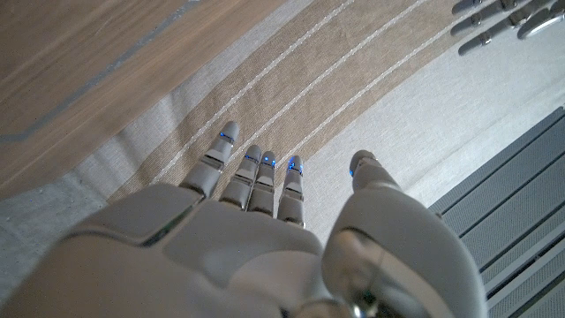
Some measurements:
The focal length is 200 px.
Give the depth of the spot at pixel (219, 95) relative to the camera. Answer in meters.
Around 0.547 meters.
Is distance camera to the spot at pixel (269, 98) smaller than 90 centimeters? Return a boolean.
True
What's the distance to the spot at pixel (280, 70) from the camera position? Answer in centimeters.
Around 54.1 centimeters.
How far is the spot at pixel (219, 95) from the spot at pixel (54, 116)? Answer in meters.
Around 0.322 meters.
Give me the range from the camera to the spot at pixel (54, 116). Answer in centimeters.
Around 28.9 centimeters.
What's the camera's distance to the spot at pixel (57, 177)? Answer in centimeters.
Around 53.2 centimeters.
